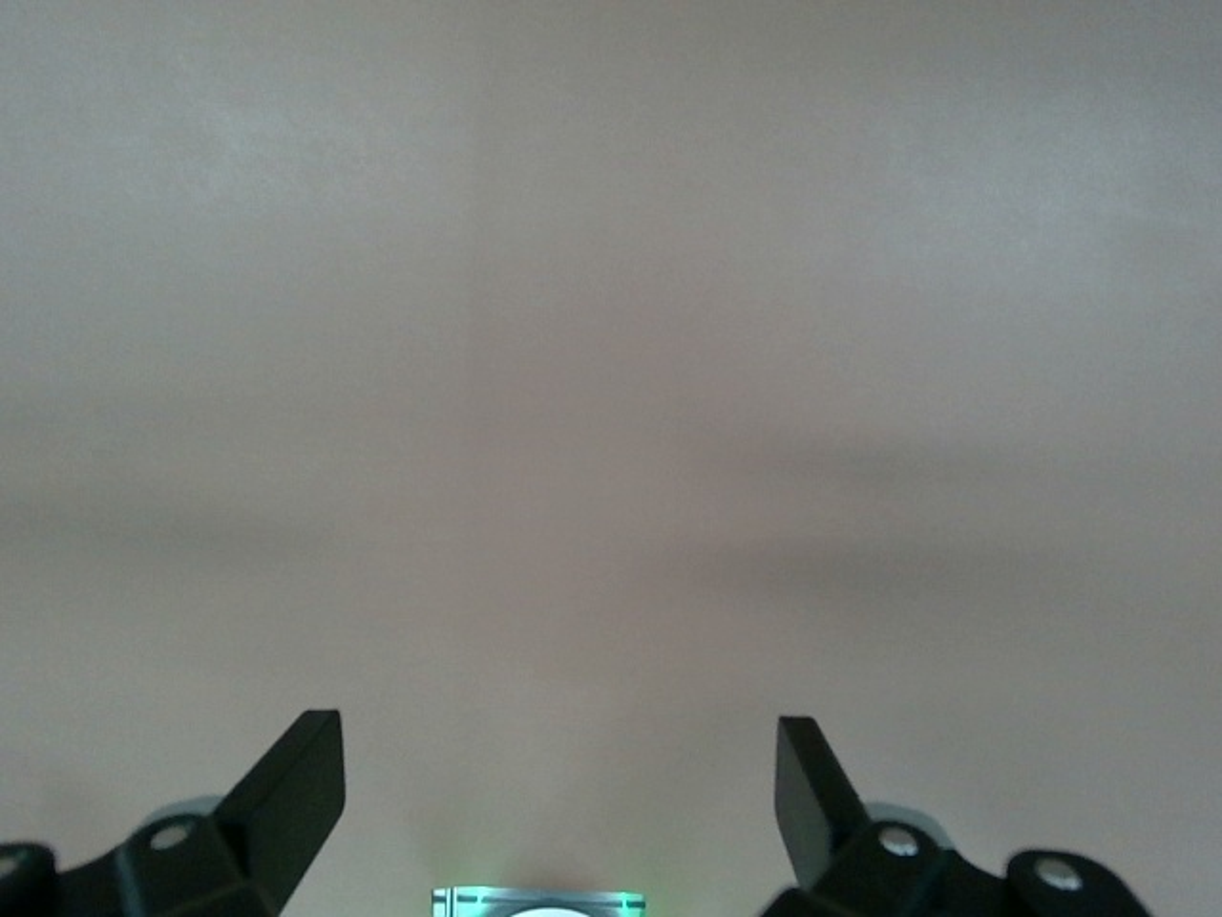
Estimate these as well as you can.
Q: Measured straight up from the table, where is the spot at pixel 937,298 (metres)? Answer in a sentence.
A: Relative to the table, the height of the spot at pixel 937,298 is 0.000 m.
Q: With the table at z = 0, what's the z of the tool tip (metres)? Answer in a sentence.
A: The tool tip's height over the table is 0.409 m.
